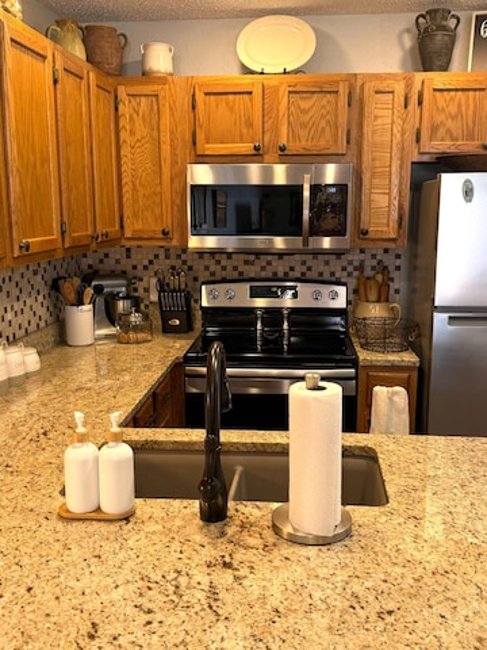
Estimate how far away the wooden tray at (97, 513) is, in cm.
133.7
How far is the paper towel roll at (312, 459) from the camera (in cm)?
120.8
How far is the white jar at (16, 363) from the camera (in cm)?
235.5
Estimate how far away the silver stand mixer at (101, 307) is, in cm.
338.3
